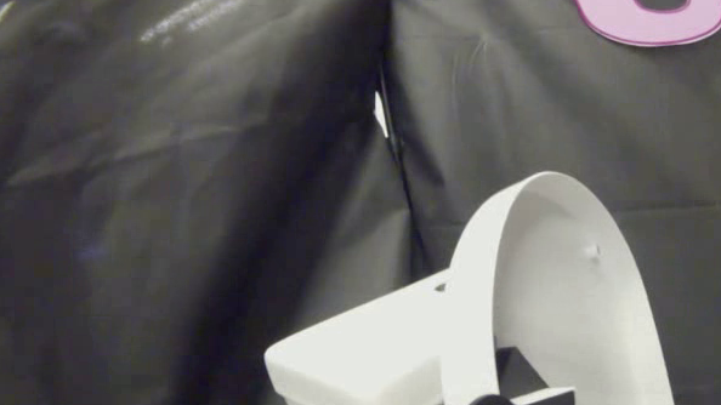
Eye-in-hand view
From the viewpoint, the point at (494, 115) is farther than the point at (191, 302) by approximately 23.3 centimeters.
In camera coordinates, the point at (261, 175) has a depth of 46.9 centimeters.
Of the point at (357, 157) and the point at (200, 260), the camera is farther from the point at (357, 157).
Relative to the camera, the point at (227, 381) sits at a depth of 39.2 centimeters.
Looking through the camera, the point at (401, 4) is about 68.6 centimeters away.
